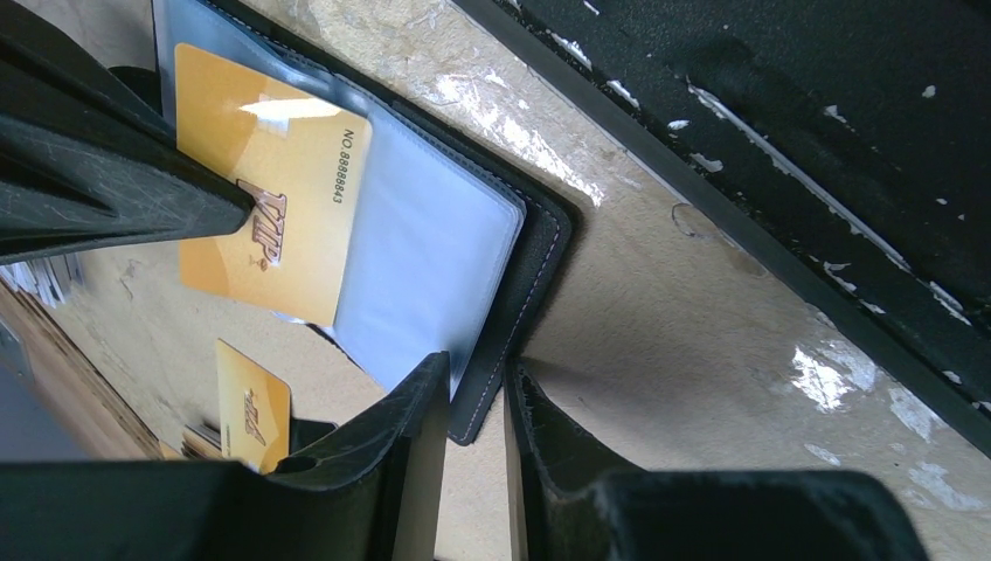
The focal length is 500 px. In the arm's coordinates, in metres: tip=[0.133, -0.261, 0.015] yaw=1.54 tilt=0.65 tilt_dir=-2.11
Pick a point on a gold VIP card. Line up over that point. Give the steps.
Gold VIP card: pixel (277, 139)
Going straight down, the gripper lands at: (478, 365)
Gap right in the image ≈ -0.063 m
Gap up in the image ≈ 0.058 m
Image right, in the arm's axes = (cos(yaw), sin(yaw)) = (cos(1.54), sin(1.54)) = (0.031, 1.000)
Image up, in the arm's axes = (-sin(yaw), cos(yaw)) = (-1.000, 0.031)
Move = gap right × image right + gap up × image up = -0.063 × (0.031, 1.000) + 0.058 × (-1.000, 0.031) = (-0.060, -0.061) m
Target = tip + move = (0.133, -0.261) + (-0.060, -0.061) = (0.073, -0.322) m
Distance to move = √((-0.060)² + (-0.061)²) = 0.086 m
Already lined up (within 0.02 m)? 0.086 ≥ 0.02, so no
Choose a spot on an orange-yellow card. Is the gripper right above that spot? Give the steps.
Orange-yellow card: pixel (253, 390)
Going straight down, the gripper lands at: (478, 365)
Gap right in the image ≈ -0.140 m
Gap up in the image ≈ -0.081 m
Image right, in the arm's axes = (cos(yaw), sin(yaw)) = (cos(1.54), sin(1.54)) = (0.031, 1.000)
Image up, in the arm's axes = (-sin(yaw), cos(yaw)) = (-1.000, 0.031)
Move = gap right × image right + gap up × image up = -0.140 × (0.031, 1.000) + (-0.081) × (-1.000, 0.031) = (0.077, -0.143) m
Target = tip + move = (0.133, -0.261) + (0.077, -0.143) = (0.210, -0.404) m
Distance to move = √(0.077² + (-0.143)²) = 0.162 m
Lined up (within 0.02 m)? 0.162 ≥ 0.02, so no
